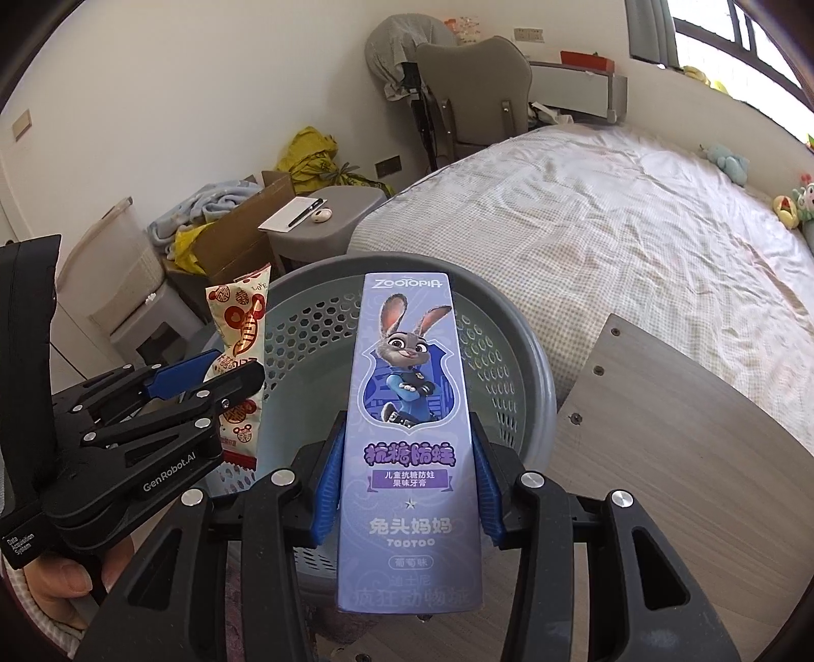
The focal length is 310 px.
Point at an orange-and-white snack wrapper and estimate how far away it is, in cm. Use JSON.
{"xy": [238, 304], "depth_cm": 17.4}
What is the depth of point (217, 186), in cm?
83.8
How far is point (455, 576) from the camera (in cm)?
6.9
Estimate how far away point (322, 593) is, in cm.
10.8
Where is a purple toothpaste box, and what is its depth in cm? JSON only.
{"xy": [408, 506], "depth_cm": 8.5}
